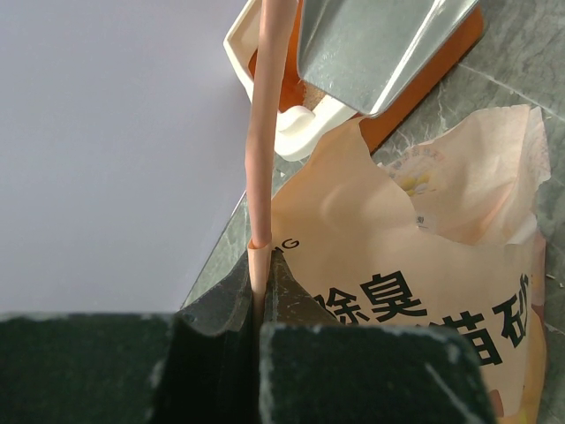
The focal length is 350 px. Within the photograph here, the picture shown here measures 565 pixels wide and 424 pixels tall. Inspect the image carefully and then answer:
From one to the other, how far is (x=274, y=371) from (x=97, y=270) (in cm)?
72.3

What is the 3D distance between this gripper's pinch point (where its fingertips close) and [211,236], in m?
0.61

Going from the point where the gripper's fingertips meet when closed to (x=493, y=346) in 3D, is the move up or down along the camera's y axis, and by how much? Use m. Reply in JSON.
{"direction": "down", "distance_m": 0.044}

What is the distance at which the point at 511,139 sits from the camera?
17.3 centimetres

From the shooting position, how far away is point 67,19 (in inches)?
20.12

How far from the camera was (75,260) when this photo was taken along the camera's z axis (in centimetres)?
63.2

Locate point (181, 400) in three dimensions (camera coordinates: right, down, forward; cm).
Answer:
(-1.1, 2.1, 3.9)

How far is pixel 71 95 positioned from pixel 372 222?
0.59 m

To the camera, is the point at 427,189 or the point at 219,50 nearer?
the point at 427,189

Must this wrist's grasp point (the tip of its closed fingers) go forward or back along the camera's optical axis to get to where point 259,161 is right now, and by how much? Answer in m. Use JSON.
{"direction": "back", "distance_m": 0.061}

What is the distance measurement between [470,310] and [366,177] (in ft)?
0.25

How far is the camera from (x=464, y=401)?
1.17 inches

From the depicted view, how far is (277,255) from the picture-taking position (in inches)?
5.13

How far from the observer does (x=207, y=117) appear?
0.65 metres

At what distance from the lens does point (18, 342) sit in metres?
0.03

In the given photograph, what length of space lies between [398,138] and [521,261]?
11.59 inches

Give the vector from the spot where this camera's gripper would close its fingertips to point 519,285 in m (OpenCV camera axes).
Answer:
(0.114, 0.015, 0.006)

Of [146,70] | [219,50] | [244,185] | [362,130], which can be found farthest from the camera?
[244,185]

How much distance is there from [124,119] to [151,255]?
267 millimetres

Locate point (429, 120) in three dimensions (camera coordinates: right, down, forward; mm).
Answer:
(171, -108, 397)

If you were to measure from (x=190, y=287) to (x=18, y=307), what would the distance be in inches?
12.12

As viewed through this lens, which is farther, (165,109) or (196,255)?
(196,255)

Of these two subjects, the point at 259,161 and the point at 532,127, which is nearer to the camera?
the point at 259,161

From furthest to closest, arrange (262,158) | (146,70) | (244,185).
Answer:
(244,185), (146,70), (262,158)

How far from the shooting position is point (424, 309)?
0.14 m

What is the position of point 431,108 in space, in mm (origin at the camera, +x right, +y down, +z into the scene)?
(176, -124, 402)

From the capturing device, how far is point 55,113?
21.41 inches
